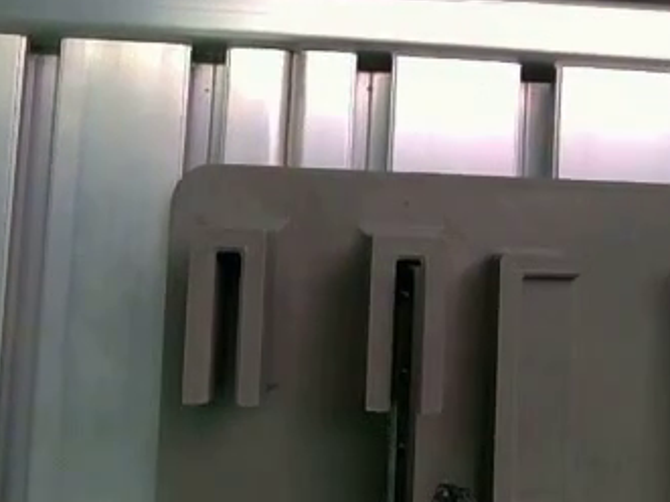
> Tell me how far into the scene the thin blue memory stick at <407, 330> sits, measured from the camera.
0.162 meters
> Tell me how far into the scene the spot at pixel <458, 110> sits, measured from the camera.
0.189 meters
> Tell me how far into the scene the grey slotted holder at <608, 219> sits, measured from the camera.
0.184 meters
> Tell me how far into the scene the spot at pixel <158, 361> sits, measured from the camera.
0.187 meters
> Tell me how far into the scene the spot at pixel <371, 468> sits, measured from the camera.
0.184 meters
